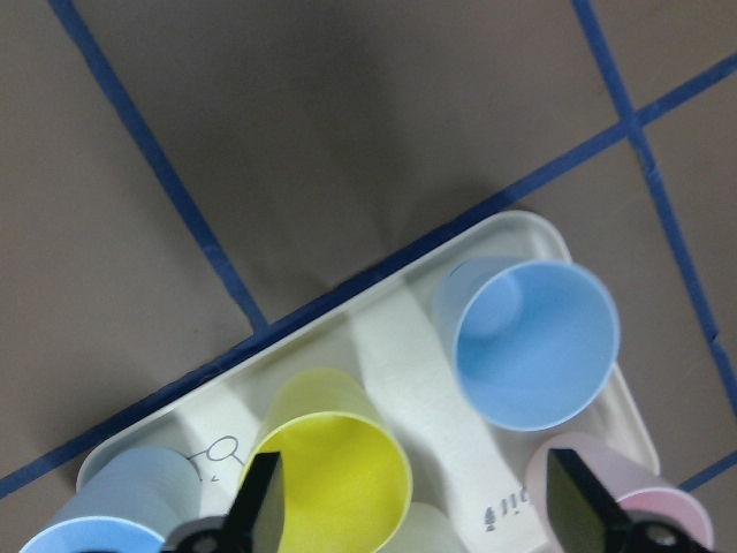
Query: So how far away from us is the surface at (641, 21) in this picture?
1: 0.517 m
2: 0.279 m
Result: 2: 0.279 m
Query: How far is the surface at (486, 440) from the surface at (572, 166)?
1: 0.160 m
2: 0.232 m
3: 0.077 m
4: 0.111 m
Result: 1: 0.160 m
Query: I'd like the distance from the camera to the surface at (572, 166).
1: 0.289 m
2: 0.193 m
3: 0.129 m
4: 0.432 m
Result: 1: 0.289 m
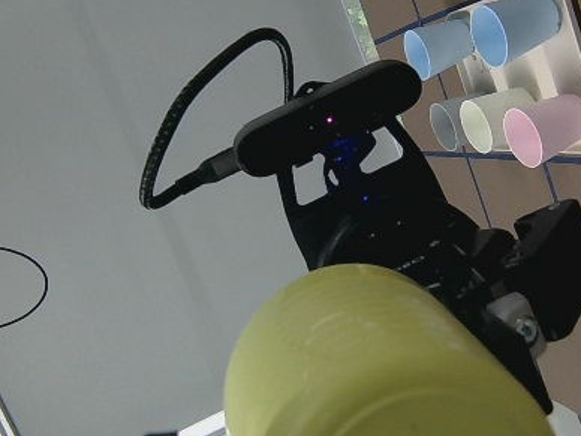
Query: So how far away from us is the surface at (458, 285) in this picture?
1: 0.646 m
2: 1.004 m
3: 0.268 m
4: 0.416 m
Result: 3: 0.268 m
Query: How far is the surface at (80, 366) from the surface at (300, 378)?
1: 3.520 m
2: 6.091 m
3: 2.034 m
Result: 3: 2.034 m
Query: I'd like the distance from the camera to the surface at (520, 191).
1: 0.508 m
2: 1.059 m
3: 2.206 m
Result: 2: 1.059 m
